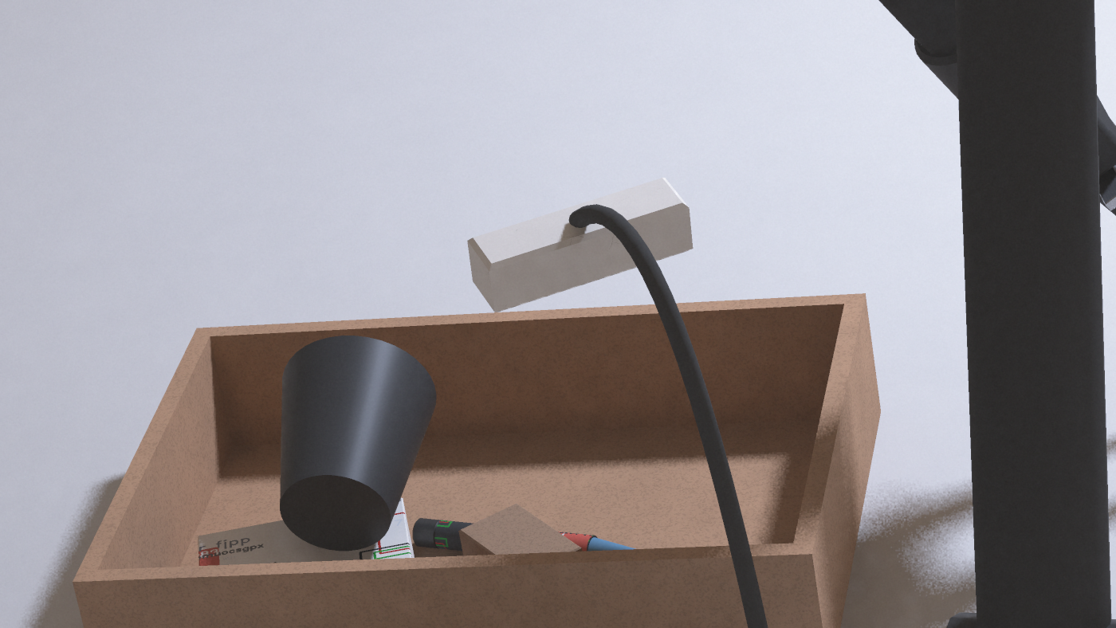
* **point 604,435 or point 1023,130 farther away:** Point 604,435.
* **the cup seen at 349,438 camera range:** 6.8 feet.
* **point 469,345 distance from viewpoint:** 7.3 feet.
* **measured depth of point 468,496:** 7.2 feet.
